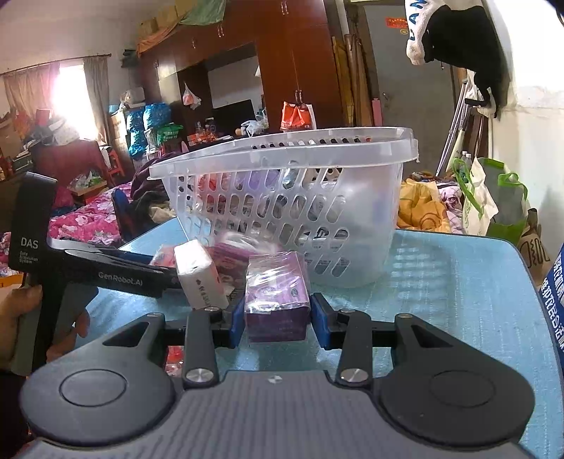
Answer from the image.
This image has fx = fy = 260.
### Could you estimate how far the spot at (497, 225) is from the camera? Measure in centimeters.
47.6cm

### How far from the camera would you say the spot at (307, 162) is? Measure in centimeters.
17.4cm

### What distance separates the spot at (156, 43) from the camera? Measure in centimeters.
250.7cm

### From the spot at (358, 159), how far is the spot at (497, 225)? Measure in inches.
22.7in

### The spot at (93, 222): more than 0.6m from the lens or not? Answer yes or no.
Yes

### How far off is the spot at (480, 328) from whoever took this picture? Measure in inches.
5.7in

